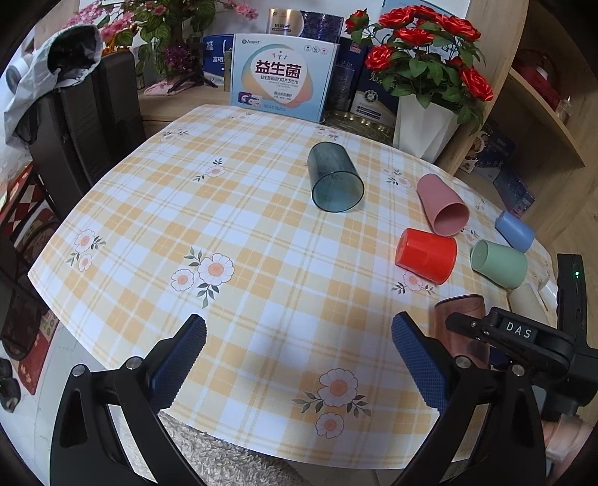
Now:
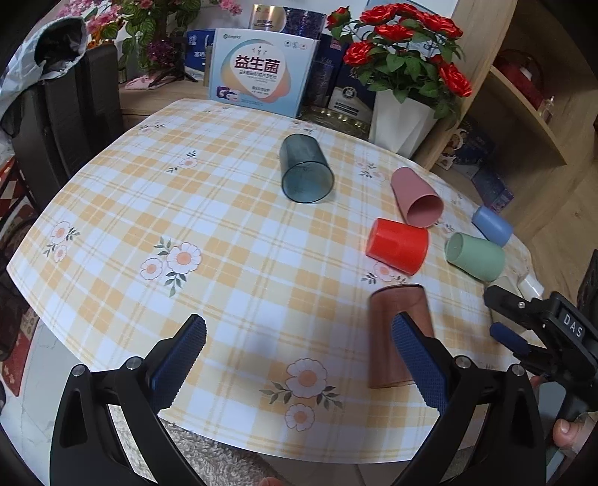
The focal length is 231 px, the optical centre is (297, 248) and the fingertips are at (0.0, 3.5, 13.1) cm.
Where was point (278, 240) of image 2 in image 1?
[310, 250]
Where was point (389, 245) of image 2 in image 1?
[418, 255]
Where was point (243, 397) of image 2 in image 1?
[275, 407]
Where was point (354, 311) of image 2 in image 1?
[384, 321]
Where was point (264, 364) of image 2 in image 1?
[296, 374]
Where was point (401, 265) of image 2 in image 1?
[429, 275]
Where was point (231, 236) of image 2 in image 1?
[263, 246]
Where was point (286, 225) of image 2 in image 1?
[317, 235]
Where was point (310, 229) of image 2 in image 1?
[341, 239]
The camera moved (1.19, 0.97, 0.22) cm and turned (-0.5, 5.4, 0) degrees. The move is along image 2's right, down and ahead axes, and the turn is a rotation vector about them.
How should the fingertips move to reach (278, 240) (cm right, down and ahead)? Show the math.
In image 1: (310, 250)
Lens distortion: small
With the camera's turn undone = (310, 250) rotated by (0.5, -5.4, 0) degrees = (288, 248)
Disparity in x = 288 - 278 = 10 px
Pixels from centre = 288 - 297 = -9 px
Depth = (focal length * move right - pixels from centre * move ahead) / disparity = (231 * 1.19 - (-9) * 0.22) / 10 = (274.89 - (-1.98)) / 10 = 276.87 / 10 = 27.7 cm
Right of the camera = (x - centre x) * depth / focal length = (278 - 297) * 27.7 / 231 = -2.3 cm
Down from the camera = (y - centre y) * depth / focal length = (240 - 248) * 27.7 / 231 = -1.0 cm
From the fingertips = (right, down, depth) - fingertips = (-2.3, -1.0, 27.7) - (0.0, 3.5, 13.1) = (-2.3, -4.5, 14.6) cm
Between the fingers? no
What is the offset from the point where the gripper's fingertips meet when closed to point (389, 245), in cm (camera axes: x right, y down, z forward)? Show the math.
In image 1: (418, 255)
Lens distortion: too large to triangulate
Depth ~ 25.6 cm
Right of the camera ~ 10.8 cm
Down from the camera ~ -0.3 cm
From the fingertips = (right, down, depth) - fingertips = (10.8, -0.3, 25.6) - (0.0, 3.5, 13.1) = (10.8, -3.8, 12.5) cm
Between the fingers? no
